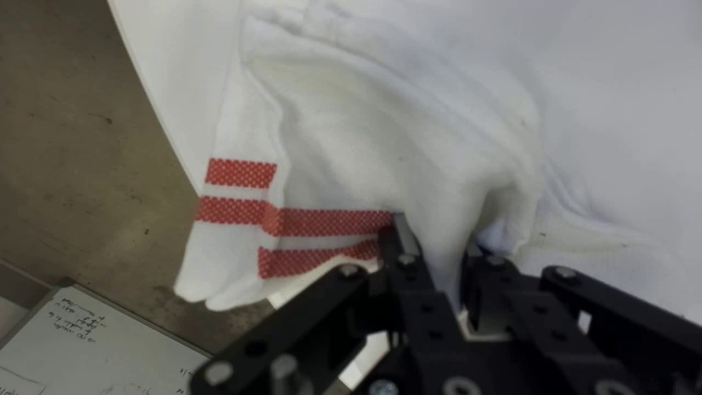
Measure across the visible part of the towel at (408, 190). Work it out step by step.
Real size ~ 12.4 cm
Edge pixels: (215, 142), (533, 222)
Size in pixels = sqrt((533 - 215)**2 + (222 - 142)**2) = 328 px
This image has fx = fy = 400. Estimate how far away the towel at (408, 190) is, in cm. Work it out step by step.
Depth = focal length * real size / size in pixels = 400 * 12.4 / 328 = 15.1 cm
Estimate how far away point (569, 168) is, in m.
0.16
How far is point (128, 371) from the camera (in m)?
1.28
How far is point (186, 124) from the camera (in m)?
0.18
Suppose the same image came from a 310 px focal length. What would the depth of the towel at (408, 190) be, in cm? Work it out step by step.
Depth = focal length * real size / size in pixels = 310 * 12.4 / 328 = 11.7 cm
